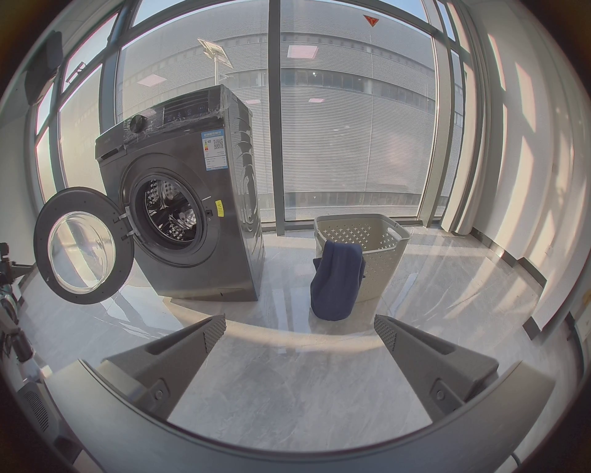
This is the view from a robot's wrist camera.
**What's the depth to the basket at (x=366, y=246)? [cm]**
82.9 centimetres

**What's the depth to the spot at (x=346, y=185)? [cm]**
129.1 centimetres

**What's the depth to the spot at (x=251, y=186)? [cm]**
67.5 centimetres

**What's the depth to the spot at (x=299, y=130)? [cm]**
103.4 centimetres

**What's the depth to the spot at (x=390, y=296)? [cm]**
72.7 centimetres

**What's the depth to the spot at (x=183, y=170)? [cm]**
40.4 centimetres

